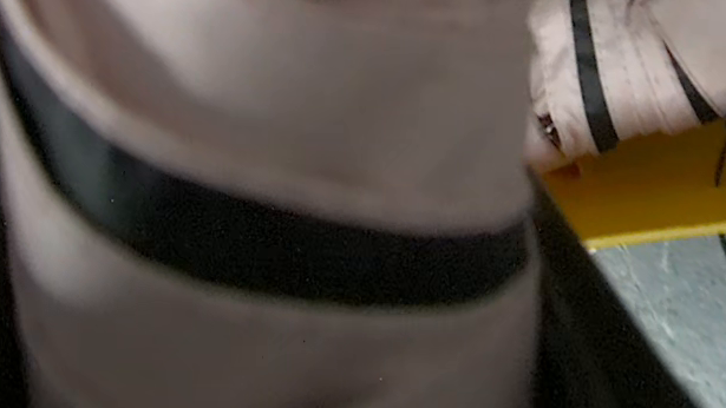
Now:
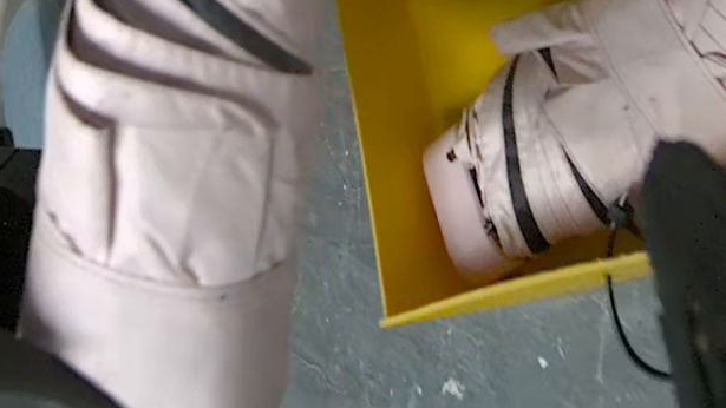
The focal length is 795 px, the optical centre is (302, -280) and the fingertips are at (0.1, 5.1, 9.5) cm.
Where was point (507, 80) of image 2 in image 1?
out of view
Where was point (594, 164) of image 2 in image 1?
[709, 67]
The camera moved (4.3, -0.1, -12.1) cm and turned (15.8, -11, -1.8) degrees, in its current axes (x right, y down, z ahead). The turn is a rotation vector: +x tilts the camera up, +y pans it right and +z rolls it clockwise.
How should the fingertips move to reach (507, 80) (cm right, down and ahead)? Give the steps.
Match in image 1: out of view, so can't triangulate
Estimated depth ≈ 32.5 cm
Right of the camera ≈ 8.4 cm
Down from the camera ≈ 13.8 cm
Offset = (right, down, depth) − fingertips = (8.4, 13.8, 32.5) − (0.1, 5.1, 9.5) = (8.3, 8.7, 23.0) cm
Between the fingers? no
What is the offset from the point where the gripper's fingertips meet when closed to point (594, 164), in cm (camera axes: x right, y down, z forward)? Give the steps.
Match in image 1: (709, 67)
Lens distortion: small
Without the rotation = (709, 67) rotated by (-15.8, 11, 1.8) degrees = (1024, 479)
Disparity in x = 1024 − 594 = 430 px
Pixels from centre = 1024 − 302 = 722 px
Depth = (focal length × move right − pixels from centre × move ahead) / disparity = (795 × 4.3 − 722 × (-12.1)) / 430 = (3418.5 − (-8736.2)) / 430 = 12154.7 / 430 = 28.3 cm
Right of the camera ≈ 10.5 cm
Down from the camera ≈ 14.7 cm
Offset = (right, down, depth) − fingertips = (10.5, 14.7, 28.3) − (0.1, 5.1, 9.5) = (10.4, 9.6, 18.8) cm
Between the fingers? no
